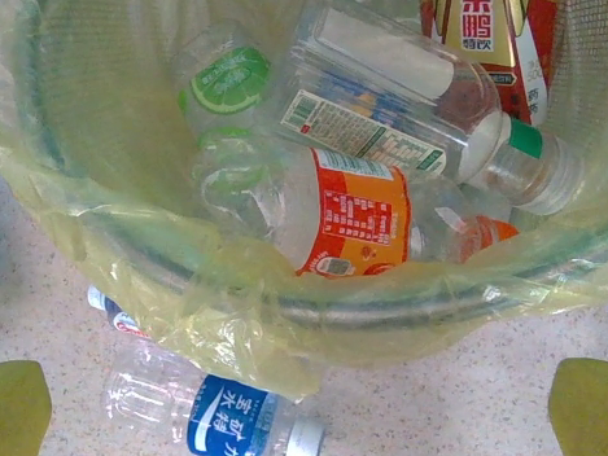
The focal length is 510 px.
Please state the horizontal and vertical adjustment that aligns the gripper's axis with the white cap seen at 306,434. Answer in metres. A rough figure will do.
Right: 0.01m, then down: 0.22m
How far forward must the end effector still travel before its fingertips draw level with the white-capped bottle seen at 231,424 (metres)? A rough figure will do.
Around 0.17m
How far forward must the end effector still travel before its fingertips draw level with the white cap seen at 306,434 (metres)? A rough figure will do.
Around 0.17m
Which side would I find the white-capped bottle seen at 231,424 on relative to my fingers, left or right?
Left
